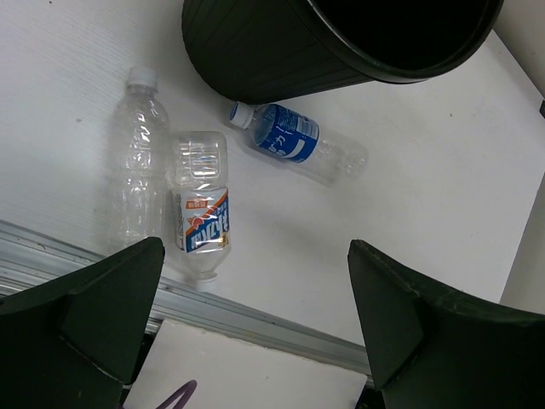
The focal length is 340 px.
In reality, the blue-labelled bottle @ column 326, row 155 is 6.3 cm wide.
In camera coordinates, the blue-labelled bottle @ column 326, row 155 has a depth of 53.1 cm.
